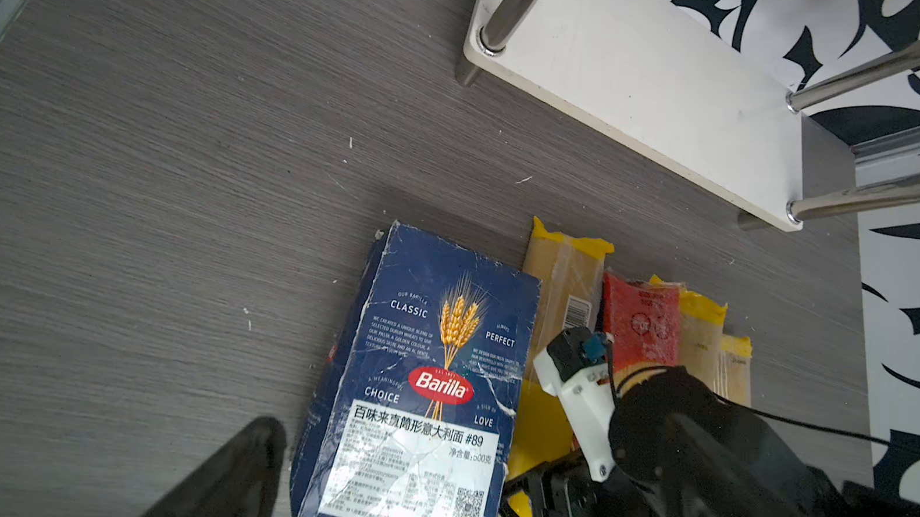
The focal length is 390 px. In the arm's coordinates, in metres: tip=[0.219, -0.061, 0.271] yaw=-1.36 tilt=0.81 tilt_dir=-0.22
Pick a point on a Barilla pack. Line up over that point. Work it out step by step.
Barilla pack: at (403, 447)
Going straight down, the gripper lands at: (353, 368)
Error right in the picture ≈ 0.036 m
Error up in the picture ≈ -0.048 m
Picture right, in the arm's axes = (cos(yaw), sin(yaw)) = (cos(-1.36), sin(-1.36)) = (0.209, -0.978)
Picture up, in the arm's axes = (-sin(yaw), cos(yaw)) = (0.978, 0.209)
Move = error right · picture right + error up · picture up = 0.036 · (0.209, -0.978) + (-0.048) · (0.978, 0.209) = (-0.039, -0.045) m
New position = tip + move = (0.219, -0.061) + (-0.039, -0.045) = (0.180, -0.106) m
Length of the move = √((-0.039)² + (-0.045)²) = 0.060 m
Lined up before the move (within 0.02 m)? 0.060 ≥ 0.02, so no
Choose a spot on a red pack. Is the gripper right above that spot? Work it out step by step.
Red pack: at (639, 307)
Going straight down, the gripper lands at: (353, 368)
Error right in the picture ≈ 0.280 m
Error up in the picture ≈ 0.042 m
Picture right, in the arm's axes = (cos(yaw), sin(yaw)) = (cos(-1.36), sin(-1.36)) = (0.209, -0.978)
Picture up, in the arm's axes = (-sin(yaw), cos(yaw)) = (0.978, 0.209)
Move = error right · picture right + error up · picture up = 0.280 · (0.209, -0.978) + 0.042 · (0.978, 0.209) = (0.100, -0.265) m
New position = tip + move = (0.219, -0.061) + (0.100, -0.265) = (0.319, -0.326) m
Length of the move = √(0.100² + (-0.265)²) = 0.283 m
Lined up (within 0.02 m)? 0.283 ≥ 0.02, so no
